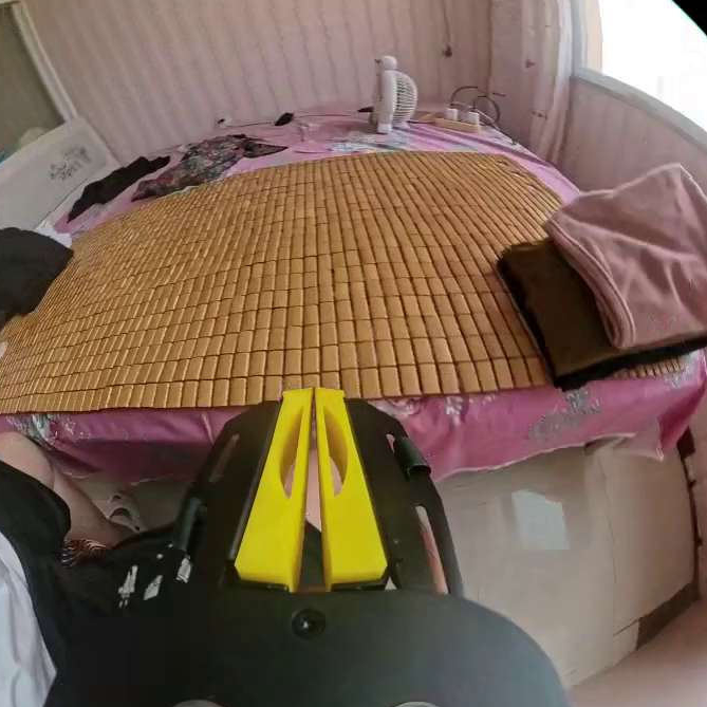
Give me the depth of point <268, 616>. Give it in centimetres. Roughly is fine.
4
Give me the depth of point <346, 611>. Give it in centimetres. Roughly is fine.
4
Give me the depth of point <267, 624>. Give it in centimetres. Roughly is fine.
4
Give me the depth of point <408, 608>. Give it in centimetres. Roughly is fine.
4
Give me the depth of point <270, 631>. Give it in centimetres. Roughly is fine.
4
